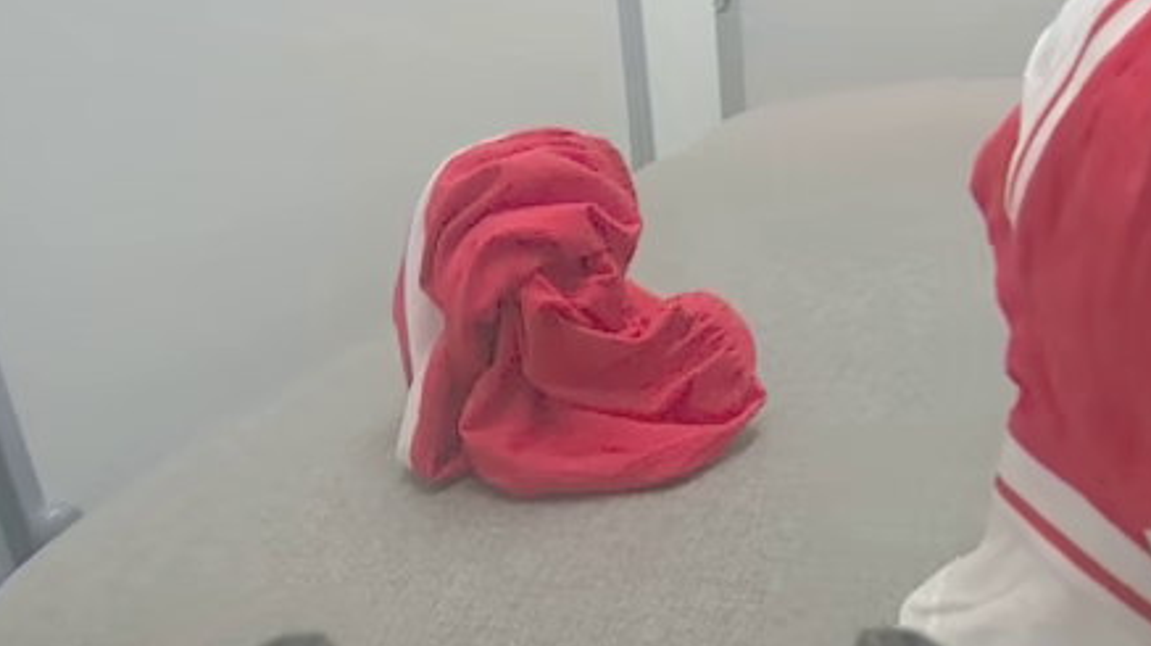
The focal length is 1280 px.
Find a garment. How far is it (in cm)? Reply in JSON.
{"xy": [578, 370], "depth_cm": 45.2}
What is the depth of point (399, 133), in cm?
111.3
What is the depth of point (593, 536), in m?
0.44
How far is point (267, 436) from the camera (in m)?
0.56
